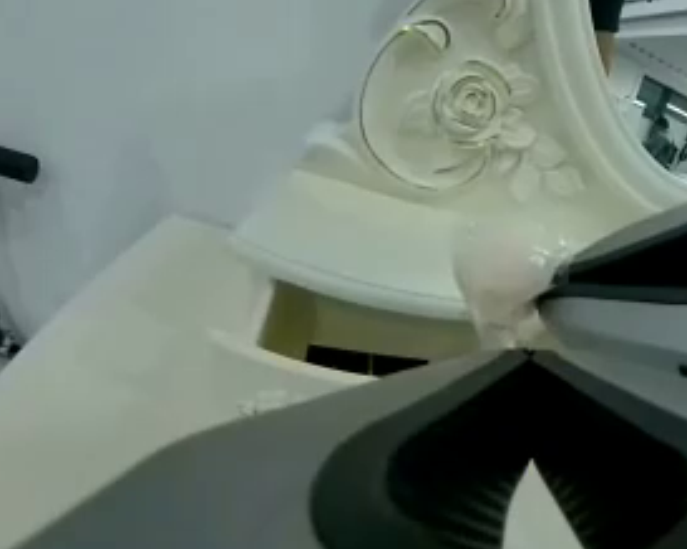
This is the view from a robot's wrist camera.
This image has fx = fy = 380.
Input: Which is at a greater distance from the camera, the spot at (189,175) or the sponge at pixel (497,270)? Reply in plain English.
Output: Comparing the sponge at pixel (497,270) and the spot at (189,175), the more distant object is the spot at (189,175).
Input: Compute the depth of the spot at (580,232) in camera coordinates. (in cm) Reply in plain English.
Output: The spot at (580,232) lies at roughly 31.4 cm from the camera.
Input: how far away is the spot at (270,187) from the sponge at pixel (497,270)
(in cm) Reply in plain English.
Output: The estimated distance from the spot at (270,187) to the sponge at pixel (497,270) is 27.3 cm.
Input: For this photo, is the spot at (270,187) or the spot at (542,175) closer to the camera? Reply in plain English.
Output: From the camera's viewpoint, the closer of the spot at (270,187) and the spot at (542,175) is the spot at (542,175).
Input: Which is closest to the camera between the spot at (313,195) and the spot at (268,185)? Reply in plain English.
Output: Between the spot at (313,195) and the spot at (268,185), the one closer to the camera is the spot at (313,195).
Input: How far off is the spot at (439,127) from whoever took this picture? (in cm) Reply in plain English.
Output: The camera is separated from the spot at (439,127) by 27.2 cm.
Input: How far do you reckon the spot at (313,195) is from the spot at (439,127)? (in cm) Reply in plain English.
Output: From the spot at (313,195) to the spot at (439,127) it is 10.8 cm.
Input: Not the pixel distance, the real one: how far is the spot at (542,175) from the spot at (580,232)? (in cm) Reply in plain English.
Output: The real-world distance between the spot at (542,175) and the spot at (580,232) is approximately 7.7 cm.
